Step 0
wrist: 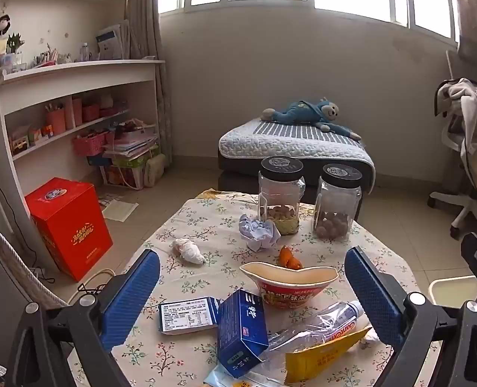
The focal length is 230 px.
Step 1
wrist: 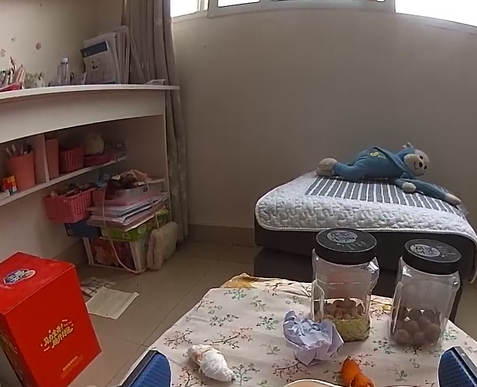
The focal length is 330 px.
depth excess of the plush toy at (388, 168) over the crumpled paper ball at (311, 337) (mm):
574
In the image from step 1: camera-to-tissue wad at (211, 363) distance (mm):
422
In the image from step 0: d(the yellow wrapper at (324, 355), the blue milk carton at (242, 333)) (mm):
124
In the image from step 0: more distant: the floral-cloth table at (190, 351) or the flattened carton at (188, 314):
flattened carton
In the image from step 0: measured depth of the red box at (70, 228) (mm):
638
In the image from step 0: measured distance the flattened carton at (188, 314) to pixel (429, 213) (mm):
1363
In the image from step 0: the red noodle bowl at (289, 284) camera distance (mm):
303
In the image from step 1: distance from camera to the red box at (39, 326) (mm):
662
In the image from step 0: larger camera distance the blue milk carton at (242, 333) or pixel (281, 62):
pixel (281, 62)
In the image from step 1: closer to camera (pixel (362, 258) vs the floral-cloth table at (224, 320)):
pixel (362, 258)
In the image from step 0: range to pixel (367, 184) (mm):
713
